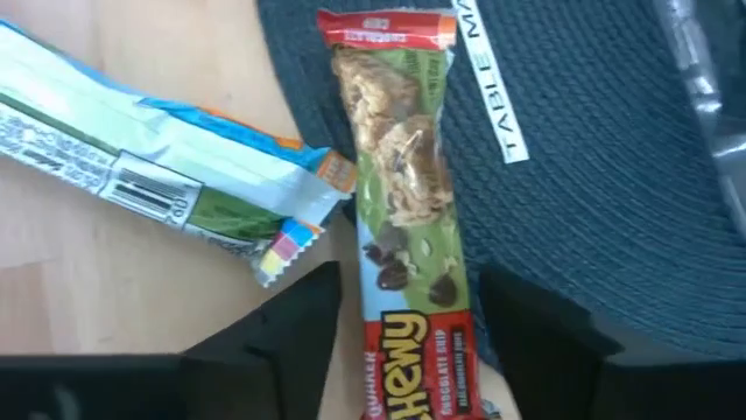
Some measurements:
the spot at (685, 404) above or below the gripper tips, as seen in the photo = below
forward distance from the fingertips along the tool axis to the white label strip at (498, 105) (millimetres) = 32
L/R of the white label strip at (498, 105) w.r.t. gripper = right
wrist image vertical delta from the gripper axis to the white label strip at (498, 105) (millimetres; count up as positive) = 45
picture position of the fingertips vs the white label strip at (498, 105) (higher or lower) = lower
